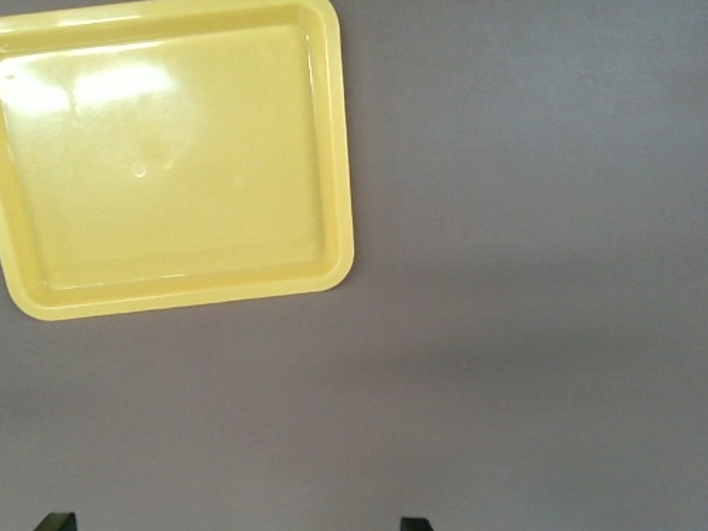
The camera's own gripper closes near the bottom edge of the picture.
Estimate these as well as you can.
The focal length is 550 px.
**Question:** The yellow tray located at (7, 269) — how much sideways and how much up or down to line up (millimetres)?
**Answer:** Left by 245 mm / up by 73 mm.

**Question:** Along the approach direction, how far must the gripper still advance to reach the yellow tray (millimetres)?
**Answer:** Approximately 369 mm.

